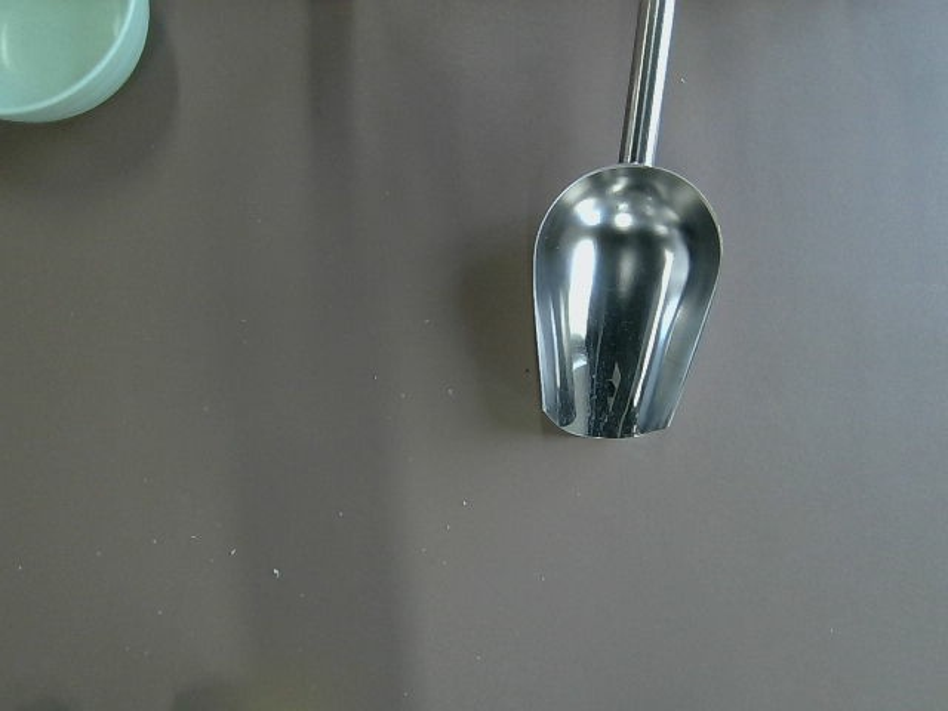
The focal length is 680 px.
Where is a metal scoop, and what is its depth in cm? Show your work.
Pixel: (624, 305)
Edges: (544, 219), (714, 219)
Span in the image = 714 - 544 = 170 px
Physical span ~ 8.6 cm
Distance = focal length * physical span / span in the image = 680 * 8.6 / 170 = 34.4 cm
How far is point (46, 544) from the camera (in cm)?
39.0
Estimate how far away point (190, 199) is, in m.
0.397
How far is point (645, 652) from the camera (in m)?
0.383
